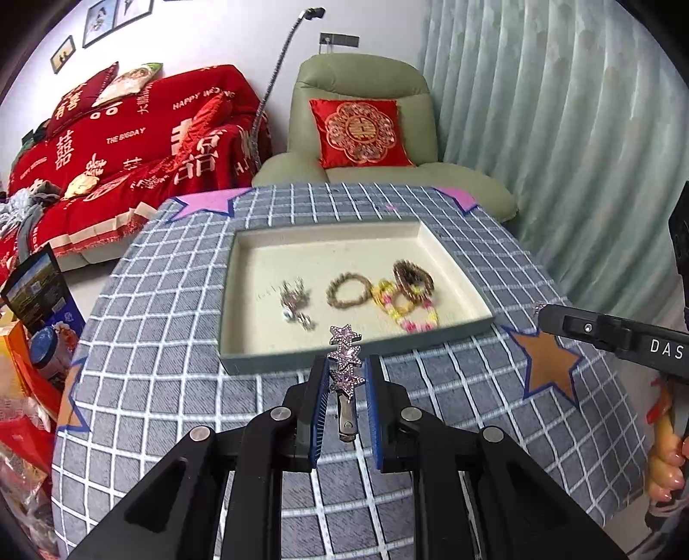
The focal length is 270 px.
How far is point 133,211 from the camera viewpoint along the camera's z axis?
0.780m

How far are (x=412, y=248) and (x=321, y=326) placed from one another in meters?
0.210

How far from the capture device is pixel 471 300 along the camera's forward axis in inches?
12.25

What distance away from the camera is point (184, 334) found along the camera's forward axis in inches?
9.95

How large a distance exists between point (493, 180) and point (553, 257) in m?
0.411

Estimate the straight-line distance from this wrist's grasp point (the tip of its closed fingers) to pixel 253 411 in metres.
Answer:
0.131

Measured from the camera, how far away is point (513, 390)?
0.774 feet

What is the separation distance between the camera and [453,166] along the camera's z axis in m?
1.058

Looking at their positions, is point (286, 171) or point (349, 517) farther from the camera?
point (286, 171)

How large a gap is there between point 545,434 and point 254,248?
1.459ft

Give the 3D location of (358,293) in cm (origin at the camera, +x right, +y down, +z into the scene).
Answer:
(1.3, -0.2, 31.9)

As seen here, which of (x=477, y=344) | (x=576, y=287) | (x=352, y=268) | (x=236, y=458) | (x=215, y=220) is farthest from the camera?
(x=576, y=287)

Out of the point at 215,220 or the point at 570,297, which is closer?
the point at 215,220

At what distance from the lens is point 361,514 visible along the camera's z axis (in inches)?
5.96

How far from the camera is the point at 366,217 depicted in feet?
1.533

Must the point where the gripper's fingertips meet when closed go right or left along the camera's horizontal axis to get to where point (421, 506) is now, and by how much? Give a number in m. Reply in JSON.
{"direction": "right", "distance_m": 0.018}

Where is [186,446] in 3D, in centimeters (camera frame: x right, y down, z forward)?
(-4.8, 4.5, 5.8)

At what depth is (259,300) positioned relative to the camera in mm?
298

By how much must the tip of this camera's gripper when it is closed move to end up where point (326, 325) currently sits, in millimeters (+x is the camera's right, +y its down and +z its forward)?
(-22, -3, 151)

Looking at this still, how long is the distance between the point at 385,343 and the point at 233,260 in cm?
21.5

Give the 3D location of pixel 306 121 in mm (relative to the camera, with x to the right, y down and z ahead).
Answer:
(-194, -814, 1045)

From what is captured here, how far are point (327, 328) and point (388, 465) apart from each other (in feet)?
0.708

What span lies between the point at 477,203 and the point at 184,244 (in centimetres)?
65.0

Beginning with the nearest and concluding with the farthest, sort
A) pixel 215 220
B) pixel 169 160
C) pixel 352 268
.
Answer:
pixel 352 268
pixel 215 220
pixel 169 160

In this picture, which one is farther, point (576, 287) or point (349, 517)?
point (576, 287)

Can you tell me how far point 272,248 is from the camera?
0.373 meters

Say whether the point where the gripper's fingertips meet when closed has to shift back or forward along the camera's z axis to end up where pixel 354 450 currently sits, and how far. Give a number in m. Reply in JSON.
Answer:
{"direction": "forward", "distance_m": 0.061}
